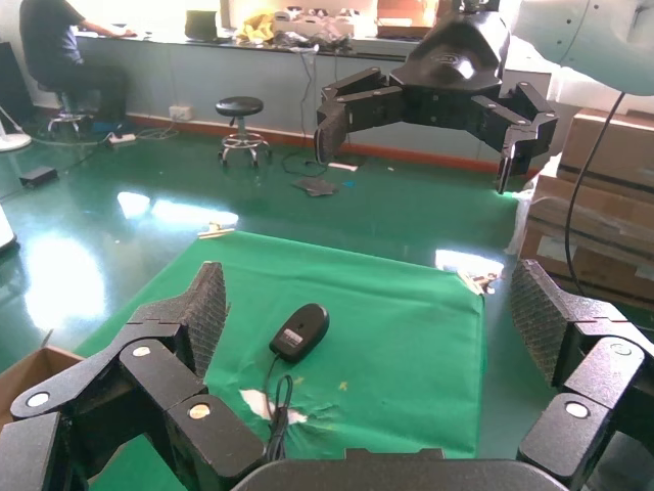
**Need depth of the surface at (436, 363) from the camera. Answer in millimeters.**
about 663 millimeters

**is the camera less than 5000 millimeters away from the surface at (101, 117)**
yep

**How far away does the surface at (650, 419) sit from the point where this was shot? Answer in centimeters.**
about 9.5 centimeters

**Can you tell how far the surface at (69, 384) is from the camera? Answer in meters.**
about 0.097 meters

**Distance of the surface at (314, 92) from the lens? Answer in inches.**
about 130.9 inches

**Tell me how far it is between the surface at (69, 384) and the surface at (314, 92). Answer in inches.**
about 135.2 inches

